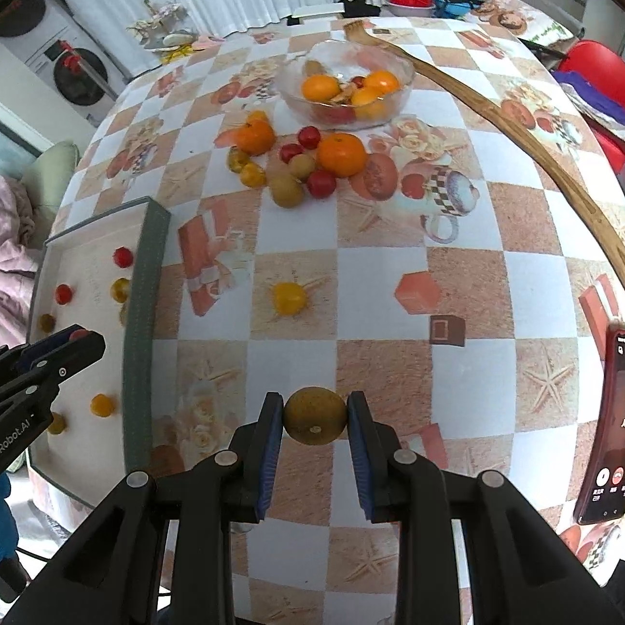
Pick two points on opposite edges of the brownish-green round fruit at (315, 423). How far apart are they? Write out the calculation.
Real size ~ 2.4 cm
Opposite edges: (315, 386), (315, 445)
Apparent size = 445 - 386 = 59 px
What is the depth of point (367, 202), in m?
0.21
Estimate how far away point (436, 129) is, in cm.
21.4
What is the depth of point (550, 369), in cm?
16.3
